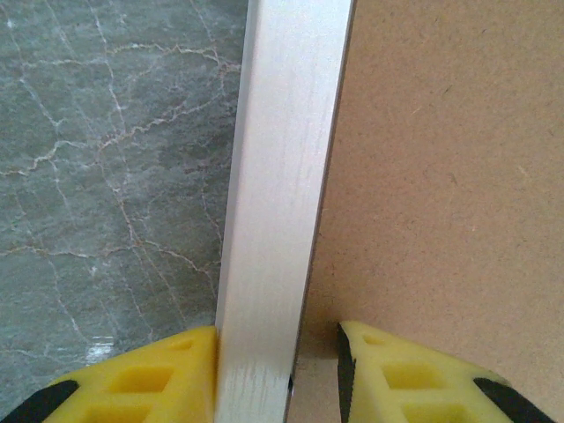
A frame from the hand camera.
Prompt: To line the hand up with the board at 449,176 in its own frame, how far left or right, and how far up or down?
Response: You'd move 4.8 centimeters to the right and 3.8 centimeters up.

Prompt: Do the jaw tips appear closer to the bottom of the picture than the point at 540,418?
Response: No.

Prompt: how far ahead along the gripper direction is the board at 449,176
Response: Estimated 2.6 centimeters.

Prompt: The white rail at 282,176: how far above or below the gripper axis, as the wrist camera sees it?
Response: Just 4.7 centimeters up.

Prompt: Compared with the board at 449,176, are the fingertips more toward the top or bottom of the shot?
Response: The fingertips are closer to the bottom edge than the board at 449,176.

